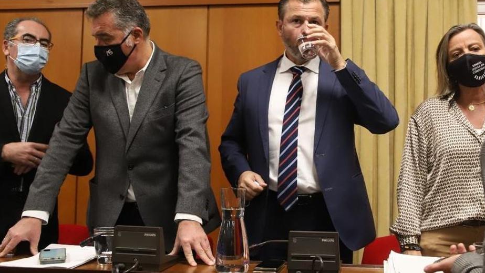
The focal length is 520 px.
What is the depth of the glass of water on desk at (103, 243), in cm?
158.0
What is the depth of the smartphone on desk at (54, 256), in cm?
159.2
